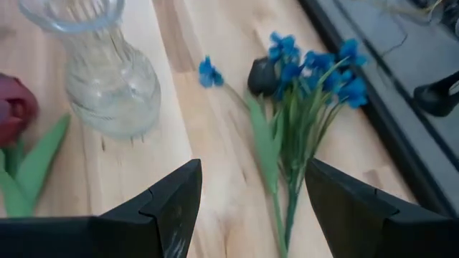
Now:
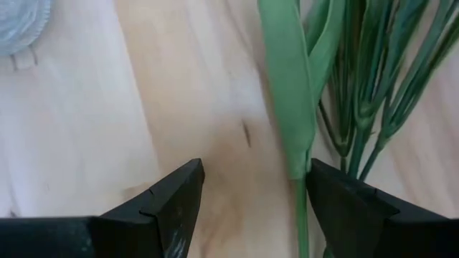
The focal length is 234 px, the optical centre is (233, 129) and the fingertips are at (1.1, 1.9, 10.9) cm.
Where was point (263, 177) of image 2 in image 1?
[253, 197]
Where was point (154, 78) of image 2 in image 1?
[201, 152]
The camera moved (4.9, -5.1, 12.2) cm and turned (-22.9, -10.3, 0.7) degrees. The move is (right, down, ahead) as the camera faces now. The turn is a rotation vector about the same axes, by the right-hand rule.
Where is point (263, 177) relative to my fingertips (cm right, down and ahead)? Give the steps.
Match in image 1: (253, 197)
Lens distortion: small
Corrected for the turn = (253, 197) rotated by (22.9, 10.3, -0.7) degrees = (296, 101)
Parallax in y = 101 − 177 = -76 px
Pixels from centre = 101 − 129 = -28 px
Depth = (focal length × move down − pixels from centre × move ahead) / parallax = (234 × (-5.1) − (-28) × 12.2) / (-76) = (-1193.4 − (-341.6)) / (-76) = -851.8 / (-76) = 11.2 cm
Right of the camera = (x − centre x) × depth / focal length = (263 − 233) × 11.2 / 234 = 1.4 cm
Down from the camera = (y − centre y) × depth / focal length = (177 − 129) × 11.2 / 234 = 2.3 cm
Offset = (right, down, depth) − fingertips = (1.4, 2.3, 11.2) − (1.1, 1.9, 10.9) = (0.3, 0.4, 0.3) cm
Between the fingers? yes
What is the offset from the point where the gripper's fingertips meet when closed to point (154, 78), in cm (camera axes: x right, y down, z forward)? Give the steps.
Match in image 1: (201, 152)
Lens distortion: small
Corrected for the turn = (201, 152) rotated by (22.9, 10.3, -0.7) degrees = (243, 56)
Parallax in x = 243 − 154 = 89 px
Pixels from centre = 243 − 233 = 10 px
Depth = (focal length × move right − pixels from centre × move ahead) / parallax = (234 × 4.9 − 10 × 12.2) / 89 = (1146.6 − 122) / 89 = 1024.6 / 89 = 11.5 cm
Right of the camera = (x − centre x) × depth / focal length = (154 − 233) × 11.5 / 234 = -3.9 cm
Down from the camera = (y − centre y) × depth / focal length = (78 − 129) × 11.5 / 234 = -2.5 cm
Offset = (right, down, depth) − fingertips = (-3.9, -2.5, 11.5) − (1.1, 1.9, 10.9) = (-5.0, -4.4, 0.6) cm
Between the fingers? no
